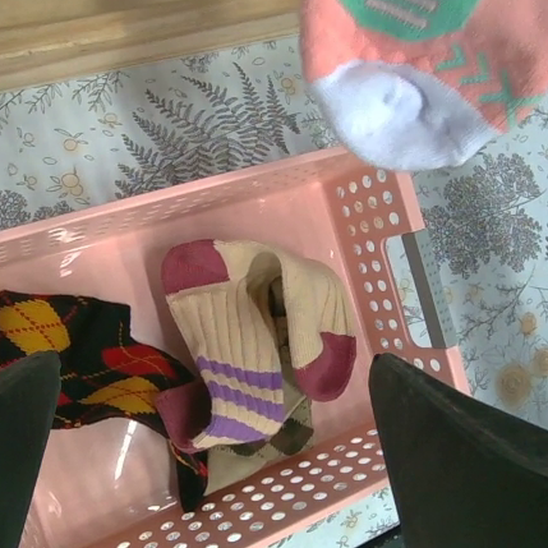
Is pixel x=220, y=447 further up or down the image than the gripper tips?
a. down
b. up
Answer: a
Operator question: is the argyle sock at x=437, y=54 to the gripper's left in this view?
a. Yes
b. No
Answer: b
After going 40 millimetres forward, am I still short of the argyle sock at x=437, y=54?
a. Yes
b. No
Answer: a
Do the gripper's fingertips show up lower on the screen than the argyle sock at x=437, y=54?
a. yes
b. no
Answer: a
